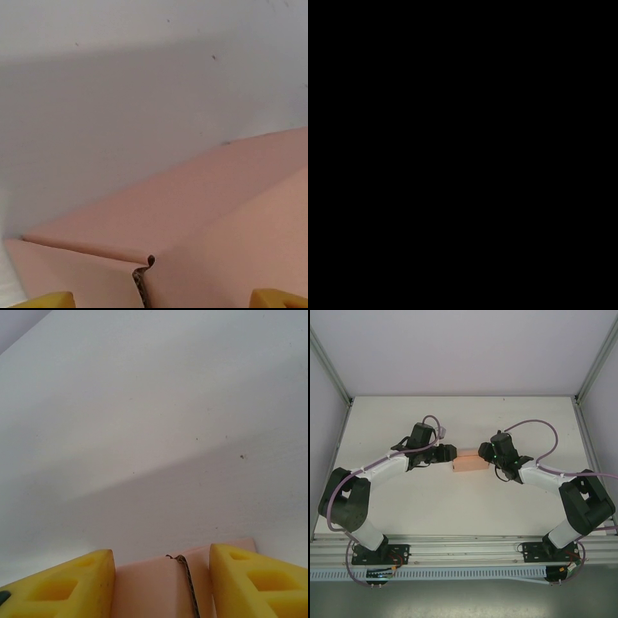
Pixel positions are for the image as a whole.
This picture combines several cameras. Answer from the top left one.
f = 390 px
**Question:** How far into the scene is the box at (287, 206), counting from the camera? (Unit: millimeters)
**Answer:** 121 millimeters

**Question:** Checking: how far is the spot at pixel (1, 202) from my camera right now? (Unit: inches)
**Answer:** 6.8 inches

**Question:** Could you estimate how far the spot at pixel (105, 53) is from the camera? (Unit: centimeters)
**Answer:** 21.5 centimeters

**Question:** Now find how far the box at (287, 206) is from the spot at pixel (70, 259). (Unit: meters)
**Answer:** 0.069 meters

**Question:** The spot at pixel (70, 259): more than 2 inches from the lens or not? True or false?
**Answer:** true

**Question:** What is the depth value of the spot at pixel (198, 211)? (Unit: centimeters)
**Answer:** 12.1 centimeters

